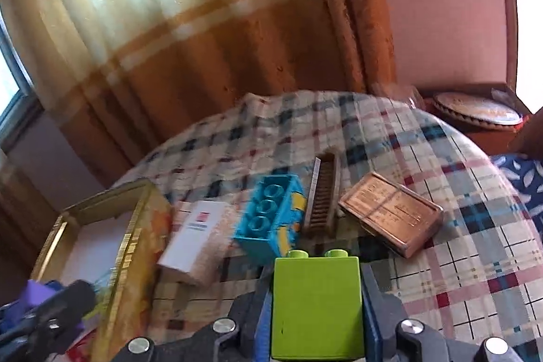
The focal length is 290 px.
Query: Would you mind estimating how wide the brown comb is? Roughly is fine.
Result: About 25 millimeters.
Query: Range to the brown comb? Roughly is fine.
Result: About 223 millimeters.
